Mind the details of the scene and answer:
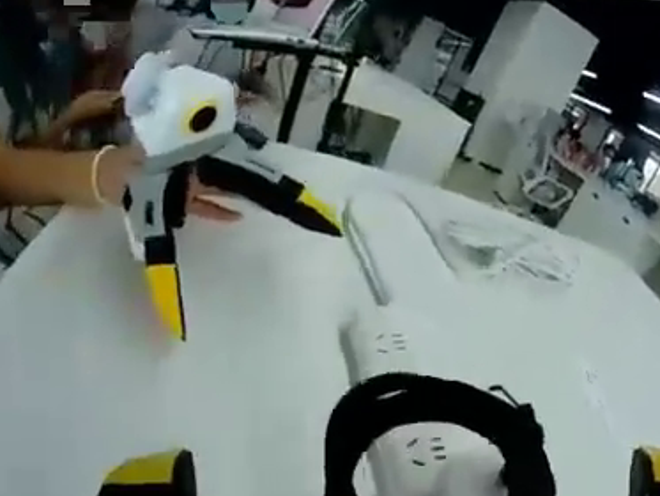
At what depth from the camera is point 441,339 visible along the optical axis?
1.031 ft

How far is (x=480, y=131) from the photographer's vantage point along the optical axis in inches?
158.40

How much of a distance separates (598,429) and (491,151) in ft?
14.44

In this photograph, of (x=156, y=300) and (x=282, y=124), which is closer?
(x=156, y=300)

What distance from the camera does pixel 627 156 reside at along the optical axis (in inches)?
146.45

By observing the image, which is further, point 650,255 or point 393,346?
point 650,255

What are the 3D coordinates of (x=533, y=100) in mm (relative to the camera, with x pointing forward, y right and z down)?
(3754, 2307, -1864)

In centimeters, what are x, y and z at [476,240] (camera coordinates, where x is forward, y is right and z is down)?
(47.1, 19.4, -1.3)

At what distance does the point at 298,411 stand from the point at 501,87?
451.4cm

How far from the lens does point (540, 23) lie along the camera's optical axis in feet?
10.99

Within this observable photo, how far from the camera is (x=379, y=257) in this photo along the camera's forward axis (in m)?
0.42

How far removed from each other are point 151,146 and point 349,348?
217 millimetres

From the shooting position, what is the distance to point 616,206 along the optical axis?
209.9 cm

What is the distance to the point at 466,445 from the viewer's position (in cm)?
19.1

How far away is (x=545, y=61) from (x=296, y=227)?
459.0 cm

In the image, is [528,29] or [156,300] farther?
[528,29]

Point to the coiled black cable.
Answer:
[441, 468]

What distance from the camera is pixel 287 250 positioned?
38.7cm
